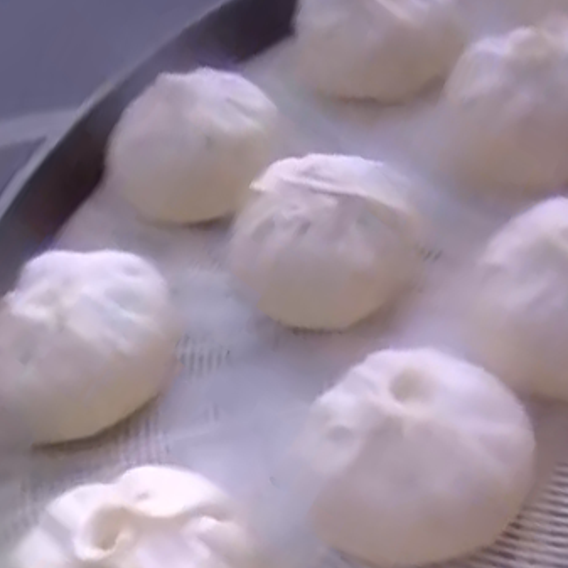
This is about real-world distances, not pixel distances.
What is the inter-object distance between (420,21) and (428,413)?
0.696ft

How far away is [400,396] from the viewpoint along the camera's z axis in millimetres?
301

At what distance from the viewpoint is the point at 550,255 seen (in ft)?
1.041

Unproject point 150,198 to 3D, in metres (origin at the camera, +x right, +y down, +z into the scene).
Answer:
(-0.057, -0.037, 0.433)

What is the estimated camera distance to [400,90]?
44.1 cm

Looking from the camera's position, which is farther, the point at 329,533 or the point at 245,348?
the point at 245,348

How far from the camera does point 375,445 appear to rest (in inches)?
11.48

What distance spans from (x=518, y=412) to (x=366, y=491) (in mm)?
54

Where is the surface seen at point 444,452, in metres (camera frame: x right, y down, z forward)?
(0.048, 0.050, 0.289)

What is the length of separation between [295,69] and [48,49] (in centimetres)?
135.0

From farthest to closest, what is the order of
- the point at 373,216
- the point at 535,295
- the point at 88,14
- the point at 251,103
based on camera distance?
the point at 88,14, the point at 251,103, the point at 373,216, the point at 535,295

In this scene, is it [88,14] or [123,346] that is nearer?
[123,346]

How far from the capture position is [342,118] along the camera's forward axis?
1.497 ft

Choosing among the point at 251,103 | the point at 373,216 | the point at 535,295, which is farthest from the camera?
the point at 251,103

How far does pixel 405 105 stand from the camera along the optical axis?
442 millimetres

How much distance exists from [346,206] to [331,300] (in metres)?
0.035

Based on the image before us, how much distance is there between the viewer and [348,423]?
0.984 ft

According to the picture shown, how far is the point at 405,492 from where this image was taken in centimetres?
28.7

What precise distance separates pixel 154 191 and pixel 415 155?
0.376ft

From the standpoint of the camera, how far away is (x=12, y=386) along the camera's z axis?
364 millimetres

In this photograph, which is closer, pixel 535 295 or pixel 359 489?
pixel 359 489

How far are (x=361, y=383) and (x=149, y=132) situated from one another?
0.164 m

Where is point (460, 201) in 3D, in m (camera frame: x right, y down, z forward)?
(0.073, -0.034, 0.406)
